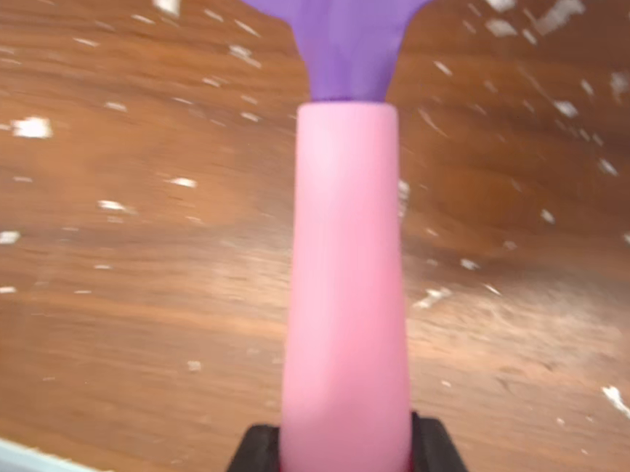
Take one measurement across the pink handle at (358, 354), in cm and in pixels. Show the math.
Actual size ≈ 1.9 cm
Edges: (285, 354), (405, 354)
Size in pixels = 405 − 285 = 120 px
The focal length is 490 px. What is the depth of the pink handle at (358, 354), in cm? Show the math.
Depth = focal length × actual size ÷ size in pixels = 490 × 1.9 ÷ 120 = 7.8 cm
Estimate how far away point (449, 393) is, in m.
0.174
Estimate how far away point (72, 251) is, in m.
0.218
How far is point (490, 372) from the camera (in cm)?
17.0
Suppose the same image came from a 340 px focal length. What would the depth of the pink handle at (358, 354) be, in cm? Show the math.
Depth = focal length × actual size ÷ size in pixels = 340 × 1.9 ÷ 120 = 5.4 cm
